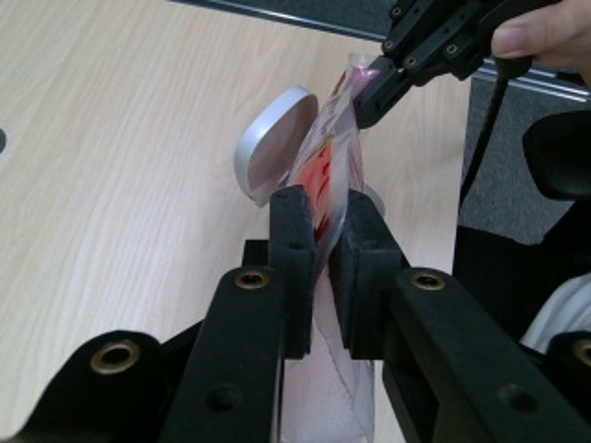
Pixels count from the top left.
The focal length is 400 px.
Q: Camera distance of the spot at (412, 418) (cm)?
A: 7.0 cm.
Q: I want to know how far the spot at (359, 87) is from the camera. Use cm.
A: 24.9 cm.
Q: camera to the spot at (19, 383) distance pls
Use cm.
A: 34.9 cm.
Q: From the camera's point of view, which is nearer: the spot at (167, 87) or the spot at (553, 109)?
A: The spot at (167, 87).
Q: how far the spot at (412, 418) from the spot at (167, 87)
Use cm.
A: 46.9 cm.
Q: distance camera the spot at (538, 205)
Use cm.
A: 110.6 cm.
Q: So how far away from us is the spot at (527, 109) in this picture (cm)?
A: 121.9 cm.
